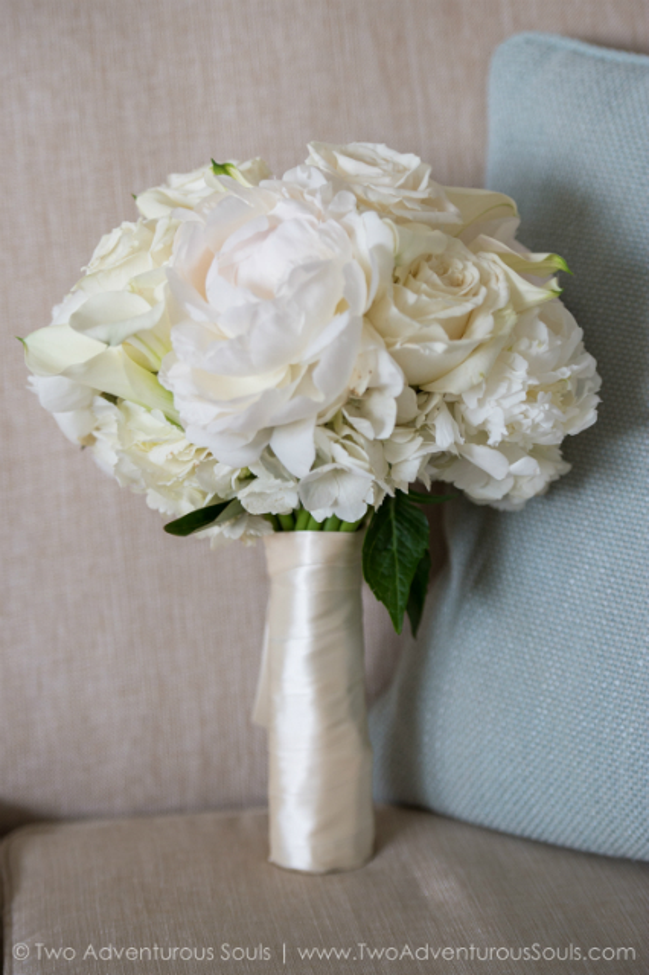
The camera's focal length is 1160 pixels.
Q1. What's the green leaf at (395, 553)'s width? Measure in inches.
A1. Around 1.1 in

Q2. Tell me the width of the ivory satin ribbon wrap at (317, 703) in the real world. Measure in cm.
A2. Around 5.3 cm

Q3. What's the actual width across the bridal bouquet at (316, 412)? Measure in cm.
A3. Around 22.8 cm

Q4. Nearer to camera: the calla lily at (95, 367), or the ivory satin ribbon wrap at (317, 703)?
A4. The calla lily

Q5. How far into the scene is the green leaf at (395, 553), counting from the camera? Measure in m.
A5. Around 0.541 m

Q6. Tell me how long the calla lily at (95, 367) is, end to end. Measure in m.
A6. Around 0.068 m

